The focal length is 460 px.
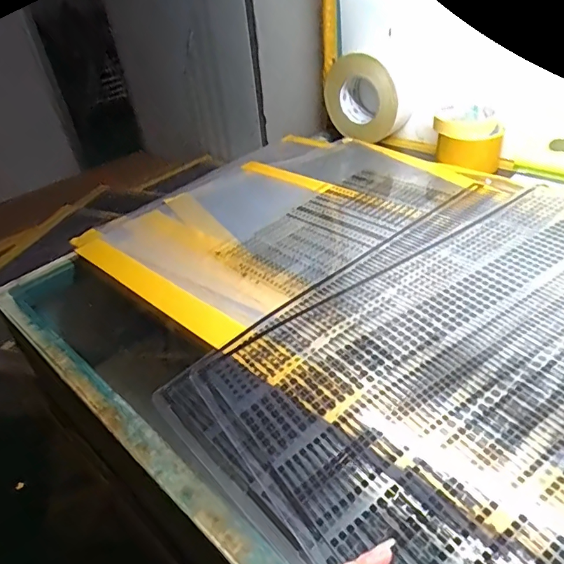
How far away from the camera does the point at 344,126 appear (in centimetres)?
79.0

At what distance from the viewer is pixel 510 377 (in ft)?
1.142

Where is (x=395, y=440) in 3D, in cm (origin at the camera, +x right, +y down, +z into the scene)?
(7.8, 10.9, 31.3)

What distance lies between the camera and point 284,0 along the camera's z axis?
0.935m

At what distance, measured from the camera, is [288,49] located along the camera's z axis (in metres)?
1.003

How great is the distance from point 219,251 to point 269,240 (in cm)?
6.1

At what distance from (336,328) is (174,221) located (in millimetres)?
323

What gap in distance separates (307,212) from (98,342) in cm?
37.4

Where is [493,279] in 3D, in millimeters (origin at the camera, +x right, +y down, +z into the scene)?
(208, -2, 448)

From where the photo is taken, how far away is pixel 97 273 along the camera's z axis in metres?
0.618

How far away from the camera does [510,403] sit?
0.329 m

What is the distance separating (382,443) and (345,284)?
185 mm

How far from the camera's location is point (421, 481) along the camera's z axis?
0.291 m

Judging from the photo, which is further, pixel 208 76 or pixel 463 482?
pixel 208 76

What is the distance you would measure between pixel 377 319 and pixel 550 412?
0.493 ft

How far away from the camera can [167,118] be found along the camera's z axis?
1.237m

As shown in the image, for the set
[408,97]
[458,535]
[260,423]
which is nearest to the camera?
[458,535]

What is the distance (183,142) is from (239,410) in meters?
1.075

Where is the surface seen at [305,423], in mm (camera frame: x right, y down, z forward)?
(17, 104, 337)

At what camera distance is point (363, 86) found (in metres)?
0.784

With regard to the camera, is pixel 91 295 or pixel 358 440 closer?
pixel 358 440

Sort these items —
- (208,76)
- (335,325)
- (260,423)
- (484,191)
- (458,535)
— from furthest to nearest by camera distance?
(208,76) → (484,191) → (335,325) → (260,423) → (458,535)

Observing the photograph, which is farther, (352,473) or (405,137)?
(405,137)
